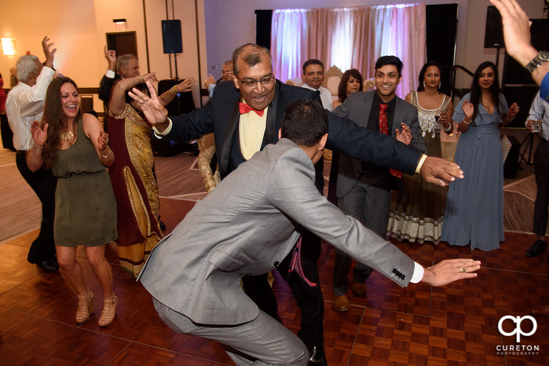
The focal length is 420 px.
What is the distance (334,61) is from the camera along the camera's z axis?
379 inches

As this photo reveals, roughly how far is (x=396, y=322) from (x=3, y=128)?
875 centimetres

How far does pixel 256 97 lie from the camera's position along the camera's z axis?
2064 mm

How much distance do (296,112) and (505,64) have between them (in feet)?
25.8

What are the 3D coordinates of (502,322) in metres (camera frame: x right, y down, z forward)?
(1.46, 0.89, 2.71)

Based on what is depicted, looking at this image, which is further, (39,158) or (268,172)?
(39,158)

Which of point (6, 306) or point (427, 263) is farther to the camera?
point (427, 263)

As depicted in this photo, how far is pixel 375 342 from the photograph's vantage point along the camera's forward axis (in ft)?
8.40

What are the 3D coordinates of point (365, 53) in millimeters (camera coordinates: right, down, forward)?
(1991, -2833, 9289)

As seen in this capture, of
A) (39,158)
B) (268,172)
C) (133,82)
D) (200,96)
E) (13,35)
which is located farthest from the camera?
(13,35)

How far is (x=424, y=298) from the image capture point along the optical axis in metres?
3.02

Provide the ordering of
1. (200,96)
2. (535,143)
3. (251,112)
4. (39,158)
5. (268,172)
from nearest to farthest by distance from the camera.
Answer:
(268,172) < (251,112) < (39,158) < (535,143) < (200,96)

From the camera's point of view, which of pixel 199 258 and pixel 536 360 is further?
pixel 536 360

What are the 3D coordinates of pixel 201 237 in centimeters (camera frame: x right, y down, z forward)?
(-25, 19, 144)

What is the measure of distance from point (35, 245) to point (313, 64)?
3.02 meters

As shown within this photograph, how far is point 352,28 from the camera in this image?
926cm

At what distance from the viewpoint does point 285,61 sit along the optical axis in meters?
9.94

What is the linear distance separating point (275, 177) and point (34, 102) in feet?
9.58

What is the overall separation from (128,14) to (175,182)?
5147 millimetres

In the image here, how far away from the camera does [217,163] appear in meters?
3.19

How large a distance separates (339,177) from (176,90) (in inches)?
54.9

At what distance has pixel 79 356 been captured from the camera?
2479 millimetres

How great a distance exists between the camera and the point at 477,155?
12.3 feet
